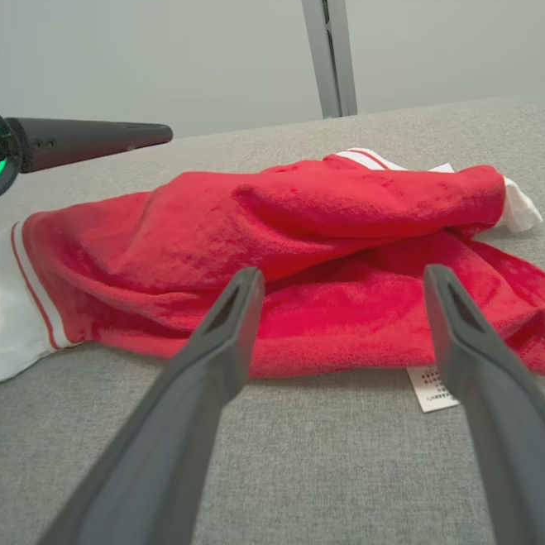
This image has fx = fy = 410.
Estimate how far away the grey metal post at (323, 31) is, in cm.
76.0
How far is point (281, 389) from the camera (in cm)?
21.0
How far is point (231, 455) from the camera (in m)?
0.193
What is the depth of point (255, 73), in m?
0.799
